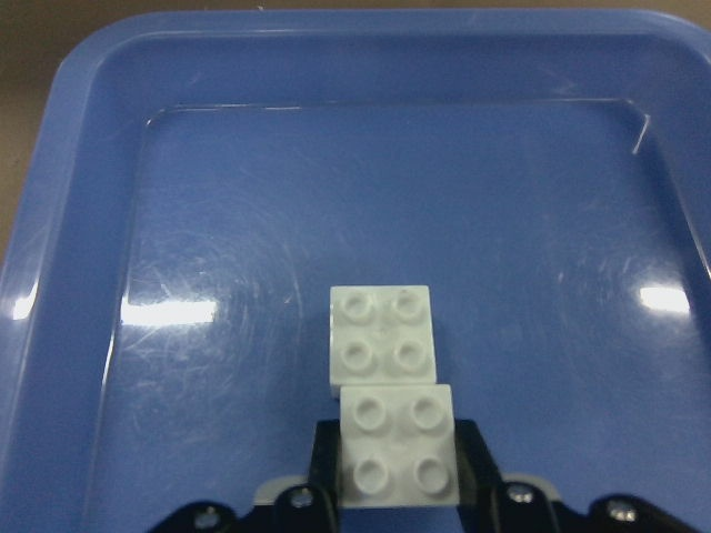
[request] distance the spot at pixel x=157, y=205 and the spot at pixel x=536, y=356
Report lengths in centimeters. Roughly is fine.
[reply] I get 15 centimeters.
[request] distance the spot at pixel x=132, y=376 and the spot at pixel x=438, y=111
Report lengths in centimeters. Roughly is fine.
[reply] I get 16 centimeters.
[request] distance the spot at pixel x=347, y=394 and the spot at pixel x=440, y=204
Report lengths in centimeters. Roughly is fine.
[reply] I get 9 centimeters.
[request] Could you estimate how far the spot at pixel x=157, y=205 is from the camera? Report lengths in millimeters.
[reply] The camera is 201 millimeters from the spot at pixel x=157, y=205.
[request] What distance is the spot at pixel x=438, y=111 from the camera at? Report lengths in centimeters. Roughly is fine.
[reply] I'd say 23 centimeters.
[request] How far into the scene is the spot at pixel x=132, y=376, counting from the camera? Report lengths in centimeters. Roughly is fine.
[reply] Roughly 17 centimeters from the viewpoint.
